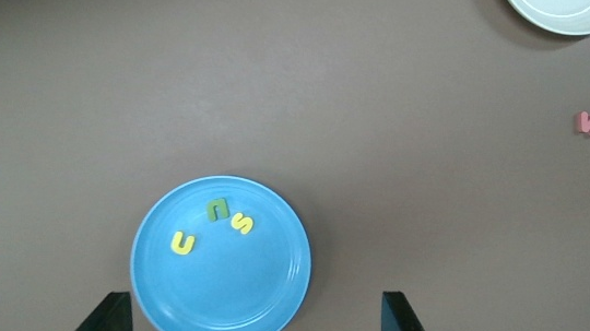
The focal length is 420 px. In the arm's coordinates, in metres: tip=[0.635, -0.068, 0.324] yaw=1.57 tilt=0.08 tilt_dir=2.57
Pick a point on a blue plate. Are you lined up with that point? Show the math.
Blue plate: pixel (222, 252)
Going straight down, the gripper lands at: (264, 191)
Error right in the picture: about -0.050 m
Error up in the picture: about -0.072 m
Picture right, in the arm's axes = (cos(yaw), sin(yaw)) = (cos(1.57), sin(1.57)) = (0.001, 1.000)
Picture up, in the arm's axes = (-sin(yaw), cos(yaw)) = (-1.000, 0.001)
Move = error right * picture right + error up * picture up = -0.050 * (0.001, 1.000) + (-0.072) * (-1.000, 0.001) = (0.072, -0.050) m
Target = tip + move = (0.635, -0.068) + (0.072, -0.050) = (0.707, -0.118) m
Length of the move = sqrt(0.072^2 + (-0.050)^2) = 0.088 m
Lined up (within 0.02 m)? 0.088 >= 0.02, so no
